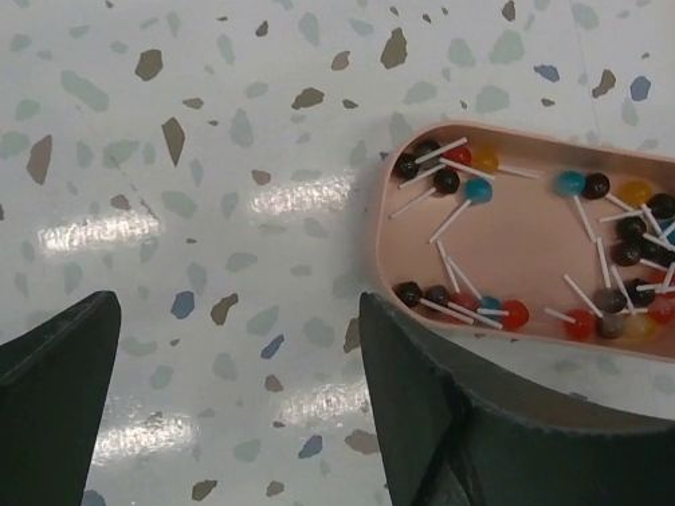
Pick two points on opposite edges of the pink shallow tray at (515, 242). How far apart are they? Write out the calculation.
Actual span ~ 10.8 cm
Opposite edges: (521, 337), (549, 139)
Span in pixels = sqrt((549 - 521)**2 + (337 - 139)**2) = 200 px
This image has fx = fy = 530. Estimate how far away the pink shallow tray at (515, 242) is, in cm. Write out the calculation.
Depth = focal length * actual span / span in pixels = 530 * 10.8 / 200 = 28.6 cm
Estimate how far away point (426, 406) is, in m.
0.093
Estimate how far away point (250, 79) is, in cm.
29.5
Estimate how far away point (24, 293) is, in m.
0.281
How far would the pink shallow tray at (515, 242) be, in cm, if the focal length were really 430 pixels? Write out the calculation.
Depth = focal length * actual span / span in pixels = 430 * 10.8 / 200 = 23.2 cm
